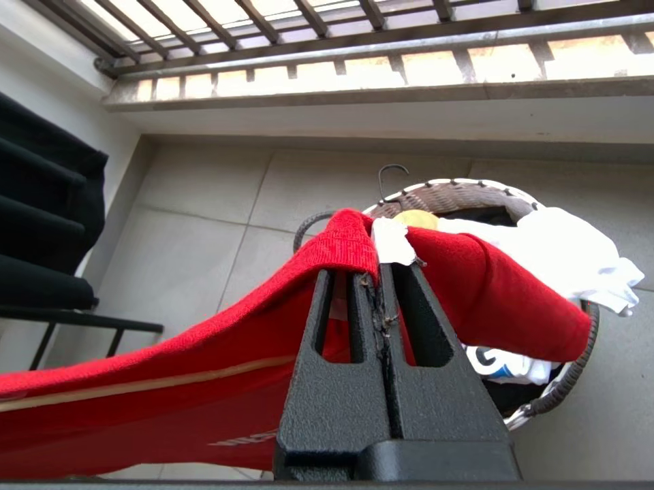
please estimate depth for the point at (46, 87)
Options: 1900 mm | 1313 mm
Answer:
1313 mm
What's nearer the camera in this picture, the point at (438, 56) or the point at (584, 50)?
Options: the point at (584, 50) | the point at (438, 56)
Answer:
the point at (584, 50)
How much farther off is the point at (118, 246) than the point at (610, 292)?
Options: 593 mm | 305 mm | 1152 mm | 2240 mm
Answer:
1152 mm
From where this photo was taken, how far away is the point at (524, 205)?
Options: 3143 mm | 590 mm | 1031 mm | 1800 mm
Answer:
590 mm
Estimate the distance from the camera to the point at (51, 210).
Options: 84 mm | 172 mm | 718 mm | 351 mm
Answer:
718 mm
